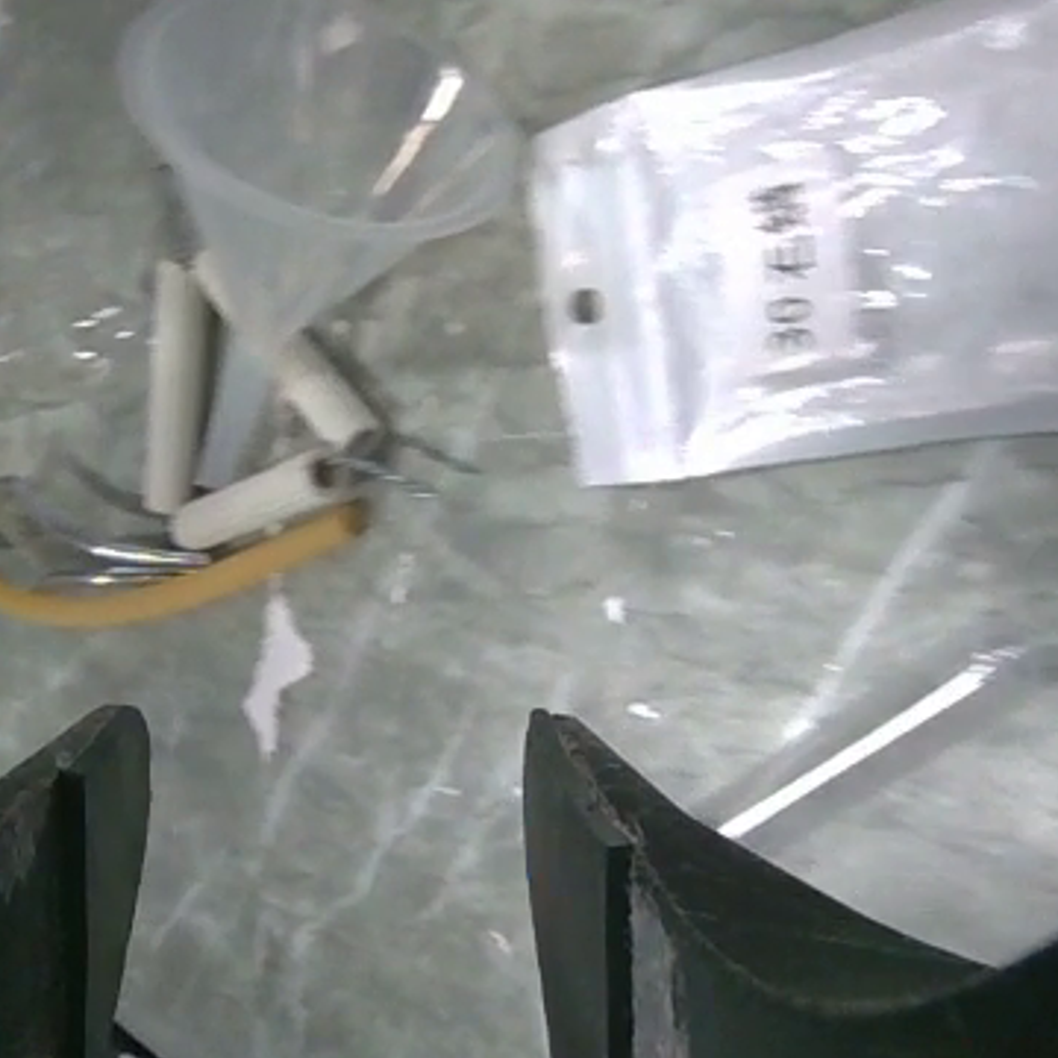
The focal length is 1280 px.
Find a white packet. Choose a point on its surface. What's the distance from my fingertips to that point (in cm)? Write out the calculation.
Where the fingertips would meet: pixel (335, 745), depth ≈ 14.9 cm
White packet: pixel (877, 230), depth ≈ 17.6 cm
Ahead = object depth − fingertip depth = 17.6 − 14.9 = 2.7 cm
Right of the fingertips ≈ 7.4 cm
Down from the fingertips ≈ -6.8 cm
Straight-line distance = √(ahead² + right² + down²) = √(2.7² + 7.4² + (-6.8)²) = 10.4 cm
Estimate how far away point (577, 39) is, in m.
0.204
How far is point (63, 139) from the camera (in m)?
0.301
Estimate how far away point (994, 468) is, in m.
0.172
